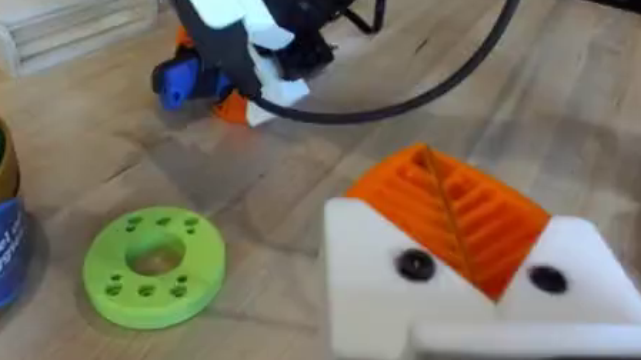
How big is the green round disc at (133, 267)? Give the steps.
True size ≈ 8.7 cm
Endpoints: (83, 267), (224, 267)
Size in pixels = 224 - 83 = 141 px
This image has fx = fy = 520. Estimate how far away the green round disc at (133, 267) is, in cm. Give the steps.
Distance from the camera = focal length × true size / size in pixels = 520 × 8.7 / 141 = 32.1 cm
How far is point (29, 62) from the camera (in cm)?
53.4
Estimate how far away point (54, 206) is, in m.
0.389
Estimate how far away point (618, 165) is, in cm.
48.7
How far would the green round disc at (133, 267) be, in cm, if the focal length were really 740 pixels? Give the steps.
Distance from the camera = focal length × true size / size in pixels = 740 × 8.7 / 141 = 45.7 cm
